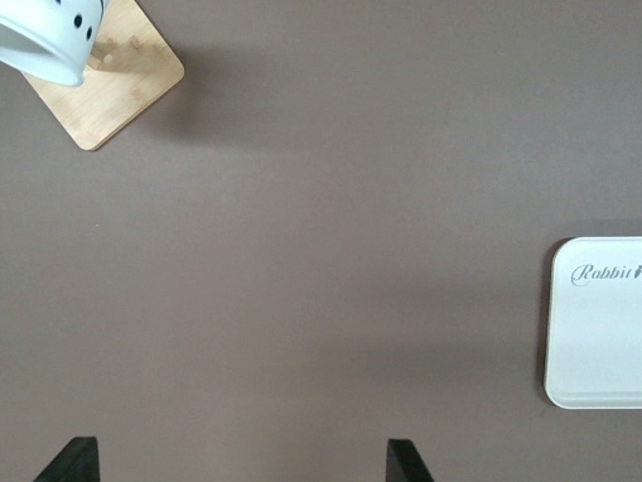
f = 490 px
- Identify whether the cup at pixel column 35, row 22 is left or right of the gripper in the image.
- Left
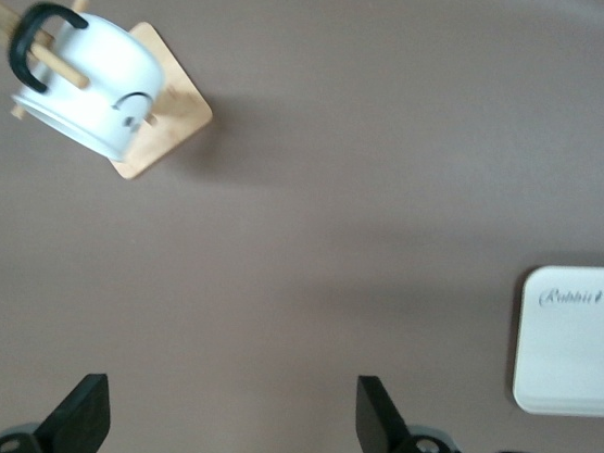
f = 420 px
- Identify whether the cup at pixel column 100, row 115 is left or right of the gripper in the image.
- Left
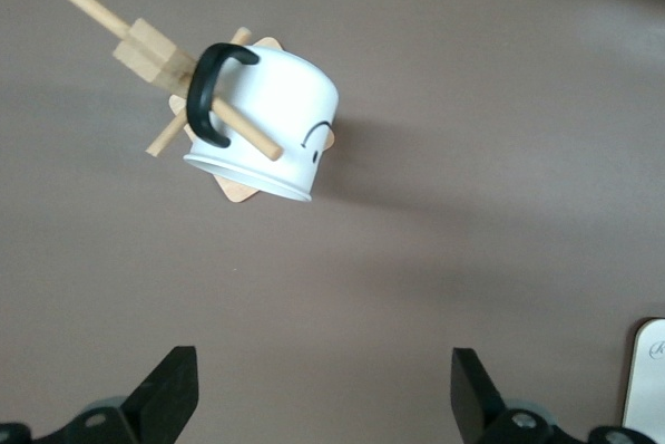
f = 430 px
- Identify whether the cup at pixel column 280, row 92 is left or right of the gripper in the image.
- Left
